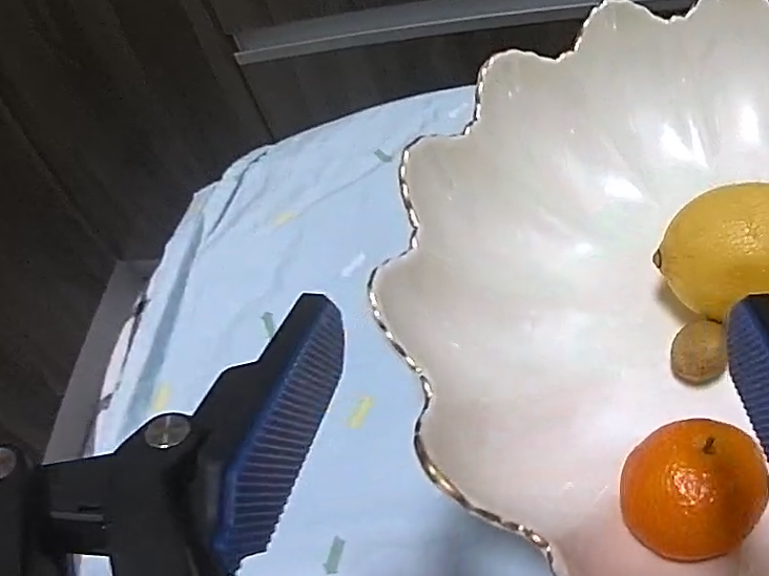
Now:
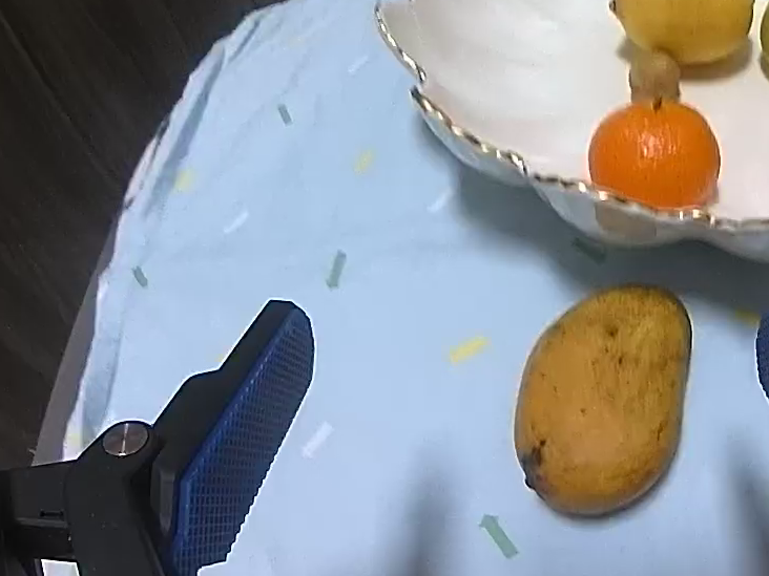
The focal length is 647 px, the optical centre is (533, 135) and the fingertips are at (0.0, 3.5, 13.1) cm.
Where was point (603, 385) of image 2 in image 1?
out of view
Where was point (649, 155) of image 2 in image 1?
[687, 502]
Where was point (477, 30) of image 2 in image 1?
[493, 267]
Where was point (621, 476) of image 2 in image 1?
out of view
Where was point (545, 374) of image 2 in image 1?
out of view
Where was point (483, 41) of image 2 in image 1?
[500, 282]
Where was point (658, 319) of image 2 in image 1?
out of view
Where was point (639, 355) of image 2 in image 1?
out of view
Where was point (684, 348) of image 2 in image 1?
out of view
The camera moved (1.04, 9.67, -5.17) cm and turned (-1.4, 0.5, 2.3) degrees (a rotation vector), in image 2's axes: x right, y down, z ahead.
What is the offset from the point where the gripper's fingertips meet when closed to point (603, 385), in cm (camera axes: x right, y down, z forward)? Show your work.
Match in image 1: out of view, so can't triangulate
Estimated depth ≈ 16.7 cm
Right of the camera ≈ 1.9 cm
Down from the camera ≈ 6.9 cm
From the fingertips = (right, down, depth) − fingertips = (1.9, 6.9, 16.7) − (0.0, 3.5, 13.1) = (1.9, 3.4, 3.6) cm
Between the fingers? no
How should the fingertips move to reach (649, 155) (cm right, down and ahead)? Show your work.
Match in image 1: (687, 502)
Lens distortion: too large to triangulate
Estimated depth ≈ 21.4 cm
Right of the camera = (x − centre x) × depth / focal length = (649 − 533) × 21.4 / 647 = 3.8 cm
Down from the camera = (y − centre y) × depth / focal length = (155 − 135) × 21.4 / 647 = 0.7 cm
From the fingertips = (right, down, depth) − fingertips = (3.8, 0.7, 21.4) − (0.0, 3.5, 13.1) = (3.8, -2.8, 8.3) cm
Between the fingers? no
